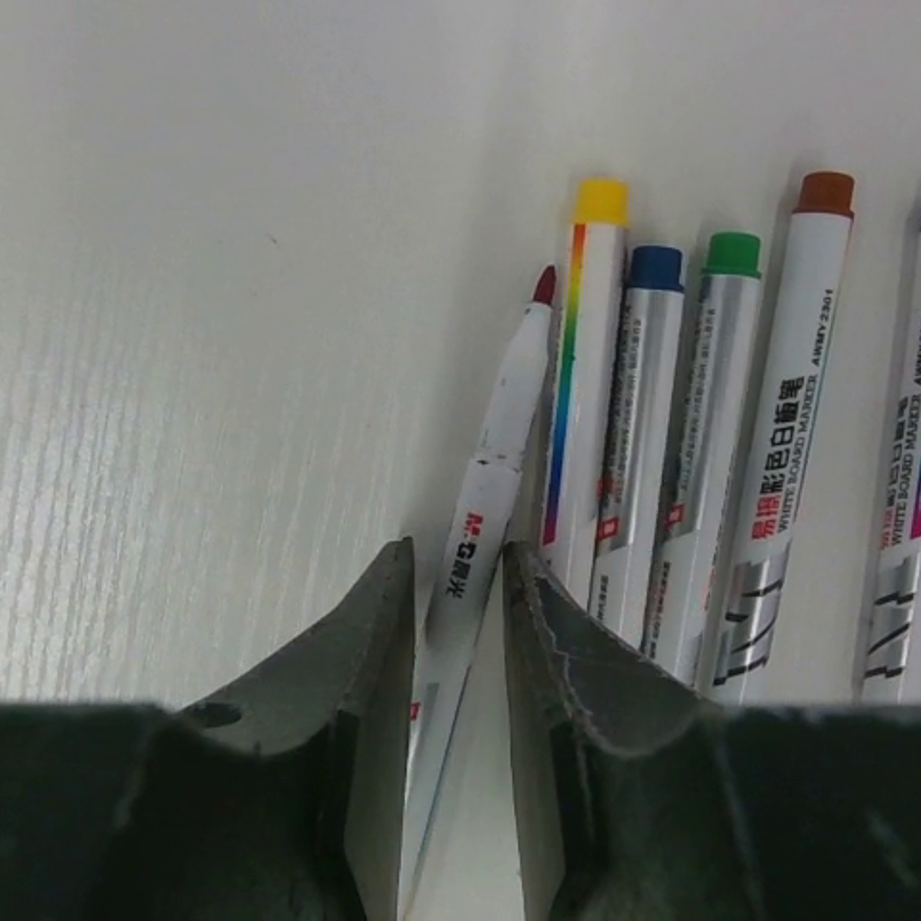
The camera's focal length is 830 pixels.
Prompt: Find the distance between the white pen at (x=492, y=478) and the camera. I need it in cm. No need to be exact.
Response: I'd estimate 15 cm.

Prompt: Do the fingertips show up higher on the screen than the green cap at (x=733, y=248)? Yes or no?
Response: No.

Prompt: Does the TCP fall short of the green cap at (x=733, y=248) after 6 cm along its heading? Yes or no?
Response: no

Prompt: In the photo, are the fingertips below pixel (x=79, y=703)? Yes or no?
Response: No.

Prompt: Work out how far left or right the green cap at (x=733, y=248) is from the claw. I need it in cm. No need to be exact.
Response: About 5 cm to the right, I think.

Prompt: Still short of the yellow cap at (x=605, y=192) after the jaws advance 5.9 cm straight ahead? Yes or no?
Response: no

